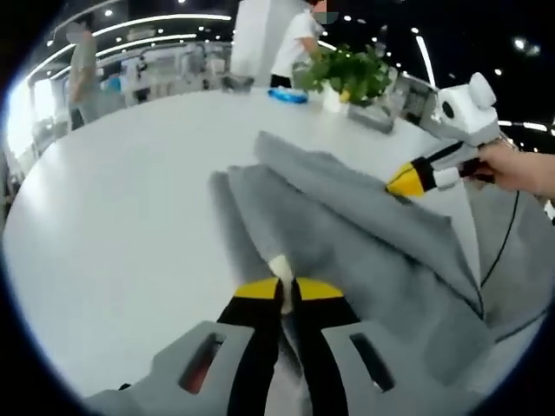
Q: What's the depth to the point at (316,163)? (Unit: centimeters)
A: 22 cm
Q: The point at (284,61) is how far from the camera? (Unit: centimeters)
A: 117 cm
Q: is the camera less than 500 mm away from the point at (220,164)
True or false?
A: True
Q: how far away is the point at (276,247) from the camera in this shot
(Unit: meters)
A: 0.14 m
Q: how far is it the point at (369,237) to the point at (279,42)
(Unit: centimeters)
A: 354 cm
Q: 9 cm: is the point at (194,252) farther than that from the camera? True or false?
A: True
